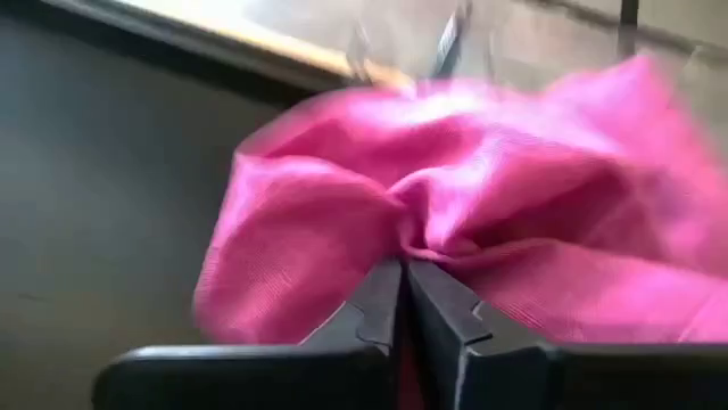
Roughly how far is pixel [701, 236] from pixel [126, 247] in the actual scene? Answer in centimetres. Approximately 24.1 centimetres.
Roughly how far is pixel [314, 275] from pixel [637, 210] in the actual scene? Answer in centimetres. Approximately 9.0 centimetres.
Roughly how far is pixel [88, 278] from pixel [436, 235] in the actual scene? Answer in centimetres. Approximately 19.1 centimetres.
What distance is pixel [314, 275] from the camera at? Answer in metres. Roughly 0.099 metres from the viewpoint.
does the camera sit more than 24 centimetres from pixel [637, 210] no
